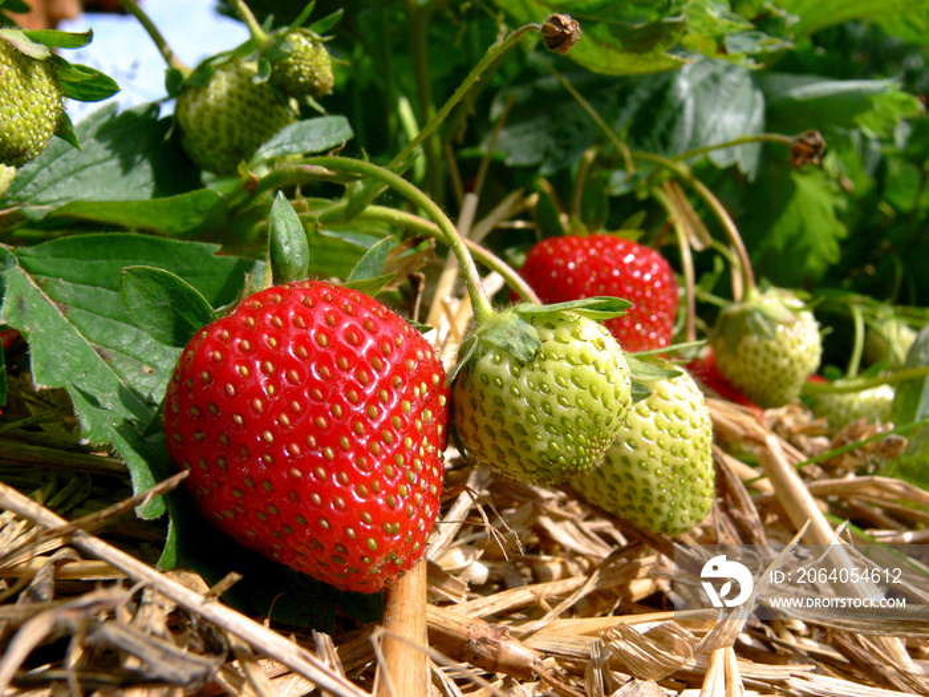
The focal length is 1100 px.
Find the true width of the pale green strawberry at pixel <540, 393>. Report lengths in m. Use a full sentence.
The span of the pale green strawberry at pixel <540, 393> from edge to edge is 0.024 m.
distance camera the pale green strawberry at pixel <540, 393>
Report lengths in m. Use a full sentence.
The camera depth at the pale green strawberry at pixel <540, 393> is 0.146 m.
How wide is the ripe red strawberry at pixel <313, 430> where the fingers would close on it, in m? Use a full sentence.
The ripe red strawberry at pixel <313, 430> is approximately 0.035 m in width.
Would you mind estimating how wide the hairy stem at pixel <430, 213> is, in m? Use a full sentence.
The width of the hairy stem at pixel <430, 213> is 0.002 m.
